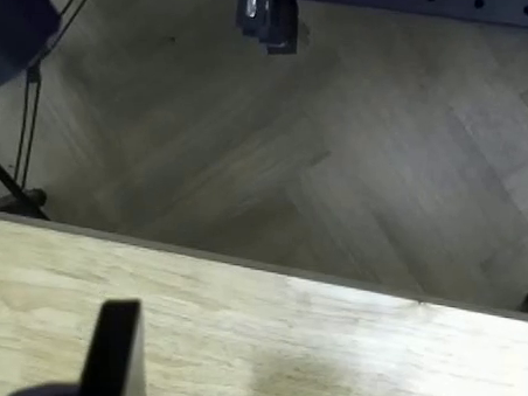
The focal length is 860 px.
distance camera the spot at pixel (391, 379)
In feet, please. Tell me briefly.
The z-distance from the camera to the spot at pixel (391, 379) is 2.2 ft.
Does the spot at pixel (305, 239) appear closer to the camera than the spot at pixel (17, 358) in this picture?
no
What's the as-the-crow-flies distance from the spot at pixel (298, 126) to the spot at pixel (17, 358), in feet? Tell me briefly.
Going straight from the spot at pixel (298, 126) to the spot at pixel (17, 358) covers 2.4 ft.
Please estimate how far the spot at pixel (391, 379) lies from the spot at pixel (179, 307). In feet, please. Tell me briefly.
Going straight from the spot at pixel (391, 379) to the spot at pixel (179, 307) covers 0.6 ft.
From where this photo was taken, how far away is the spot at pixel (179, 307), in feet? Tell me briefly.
The spot at pixel (179, 307) is at a depth of 2.3 ft.
